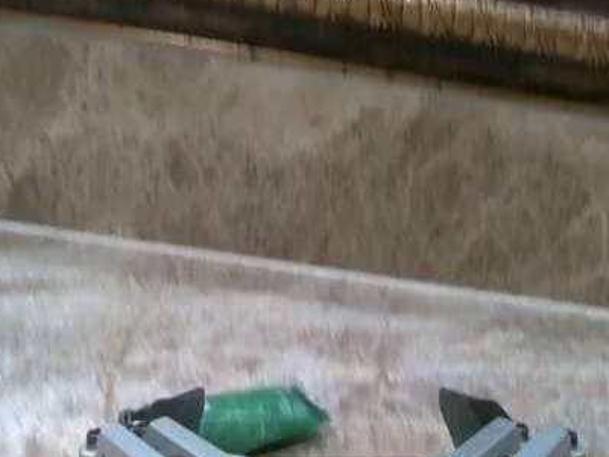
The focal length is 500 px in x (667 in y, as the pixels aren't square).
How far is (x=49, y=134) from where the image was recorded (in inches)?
15.54

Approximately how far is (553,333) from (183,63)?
1.085 feet

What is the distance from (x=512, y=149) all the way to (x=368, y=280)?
141mm

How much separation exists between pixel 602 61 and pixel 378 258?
7.96 inches

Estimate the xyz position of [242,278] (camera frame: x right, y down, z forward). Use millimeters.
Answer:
(-50, 30, 390)

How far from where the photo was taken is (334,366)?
313mm

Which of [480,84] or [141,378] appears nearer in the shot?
[141,378]

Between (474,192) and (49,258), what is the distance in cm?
33.9

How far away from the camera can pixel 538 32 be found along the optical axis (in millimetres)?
367

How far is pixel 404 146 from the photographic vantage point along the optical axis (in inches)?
15.74

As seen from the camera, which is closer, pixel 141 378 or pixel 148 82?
pixel 141 378

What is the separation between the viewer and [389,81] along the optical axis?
389mm

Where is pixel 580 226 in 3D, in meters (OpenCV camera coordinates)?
(0.230, -0.001, 0.416)

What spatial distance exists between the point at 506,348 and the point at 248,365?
0.190 meters

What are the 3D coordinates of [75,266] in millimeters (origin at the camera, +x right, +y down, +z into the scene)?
(-173, 22, 368)

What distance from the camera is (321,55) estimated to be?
0.385 metres

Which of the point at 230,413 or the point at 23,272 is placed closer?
the point at 230,413

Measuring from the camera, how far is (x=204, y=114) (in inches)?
15.47

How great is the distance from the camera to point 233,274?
1.293 ft

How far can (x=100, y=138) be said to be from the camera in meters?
0.396

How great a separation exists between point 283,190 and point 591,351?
25.4 cm
